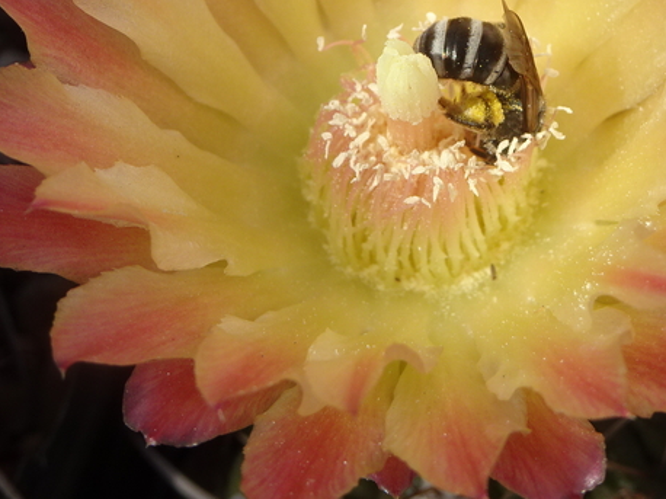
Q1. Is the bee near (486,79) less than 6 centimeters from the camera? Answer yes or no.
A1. No

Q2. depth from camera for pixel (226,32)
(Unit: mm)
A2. 105 millimeters

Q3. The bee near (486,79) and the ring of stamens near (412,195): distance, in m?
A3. 0.010 meters

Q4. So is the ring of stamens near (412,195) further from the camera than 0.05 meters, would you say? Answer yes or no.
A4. Yes

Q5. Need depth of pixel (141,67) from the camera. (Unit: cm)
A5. 9.8 centimeters

